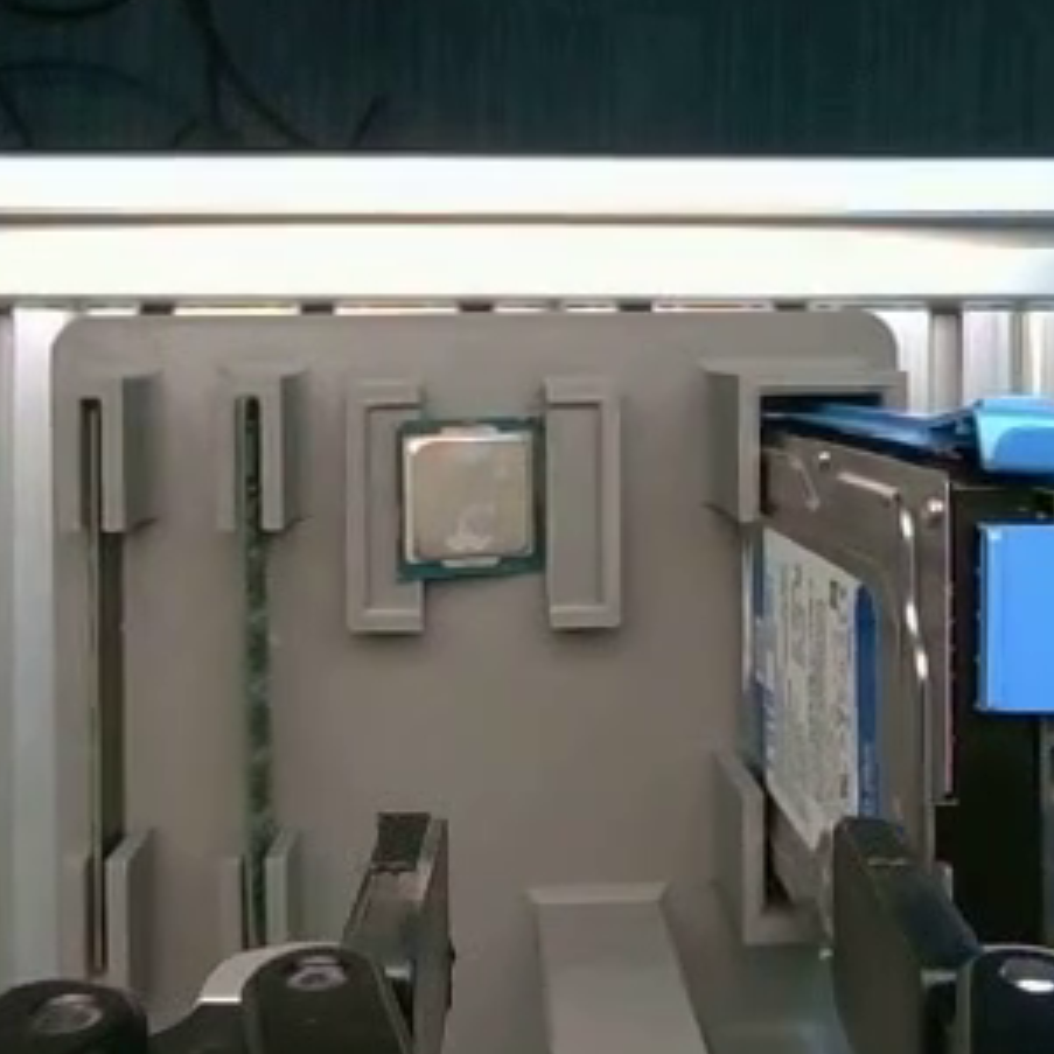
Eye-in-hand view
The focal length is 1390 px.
Query: Do you know how wide the processor chip is?
Result: Approx. 3 cm
Query: distance from camera to the processor chip?
Result: Approx. 33 cm
